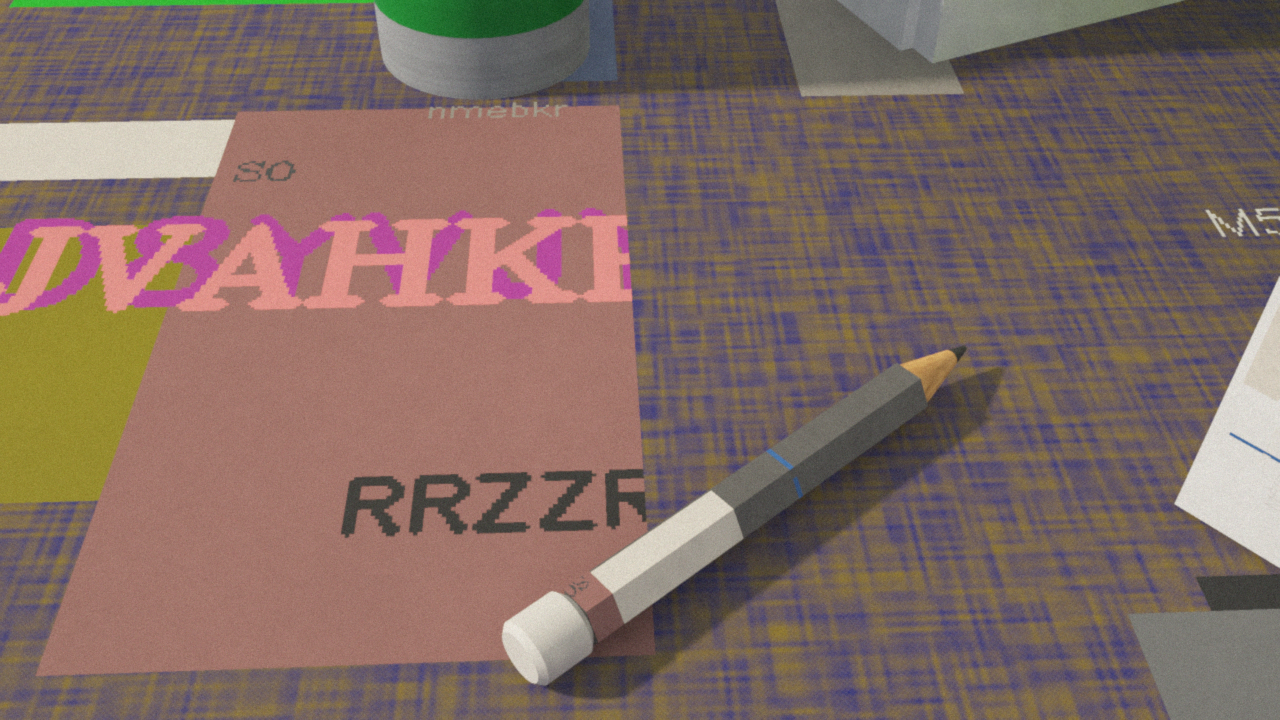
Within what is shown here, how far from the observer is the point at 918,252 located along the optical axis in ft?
0.777

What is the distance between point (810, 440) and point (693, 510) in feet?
0.075

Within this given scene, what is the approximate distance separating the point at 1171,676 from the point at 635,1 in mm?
209

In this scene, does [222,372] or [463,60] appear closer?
[222,372]

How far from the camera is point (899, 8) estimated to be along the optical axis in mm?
290

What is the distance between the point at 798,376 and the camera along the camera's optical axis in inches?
8.32

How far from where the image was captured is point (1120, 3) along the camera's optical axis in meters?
0.305

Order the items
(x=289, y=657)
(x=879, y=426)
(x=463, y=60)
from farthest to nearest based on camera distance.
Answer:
(x=463, y=60) → (x=879, y=426) → (x=289, y=657)

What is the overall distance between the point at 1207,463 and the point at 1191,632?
2.5cm

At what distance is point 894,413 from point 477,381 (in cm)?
6.9

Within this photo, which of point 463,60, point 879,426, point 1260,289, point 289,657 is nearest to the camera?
point 289,657

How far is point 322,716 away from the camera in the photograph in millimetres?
163

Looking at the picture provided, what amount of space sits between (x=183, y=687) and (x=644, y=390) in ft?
0.277

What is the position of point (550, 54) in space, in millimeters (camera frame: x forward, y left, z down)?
(276, 20, -68)

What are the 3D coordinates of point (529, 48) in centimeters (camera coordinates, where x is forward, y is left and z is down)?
(27.1, 2.4, -6.8)

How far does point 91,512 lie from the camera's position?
18.8 centimetres

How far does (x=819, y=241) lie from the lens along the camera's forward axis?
0.785 ft

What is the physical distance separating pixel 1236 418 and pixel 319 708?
0.132 m

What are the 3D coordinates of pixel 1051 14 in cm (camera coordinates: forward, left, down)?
(29.7, -9.9, -8.3)

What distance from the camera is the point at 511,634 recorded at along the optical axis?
162 millimetres

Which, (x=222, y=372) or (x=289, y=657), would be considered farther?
(x=222, y=372)

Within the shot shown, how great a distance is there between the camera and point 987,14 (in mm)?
288

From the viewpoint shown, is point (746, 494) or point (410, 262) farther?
point (410, 262)
